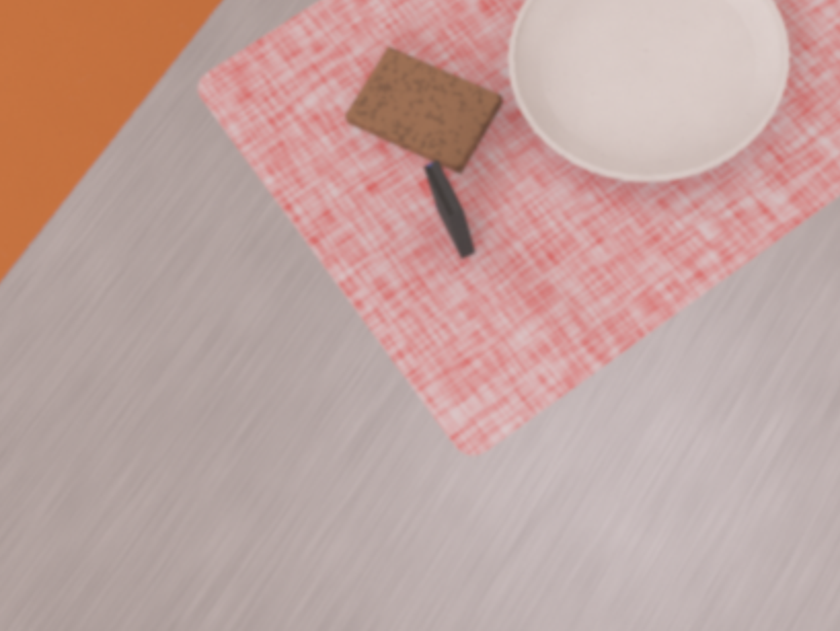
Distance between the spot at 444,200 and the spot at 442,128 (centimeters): 7.1
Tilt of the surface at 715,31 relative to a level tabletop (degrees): 0
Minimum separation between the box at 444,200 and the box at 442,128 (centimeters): 1.6
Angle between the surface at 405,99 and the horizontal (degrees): 0
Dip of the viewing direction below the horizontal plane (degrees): 68
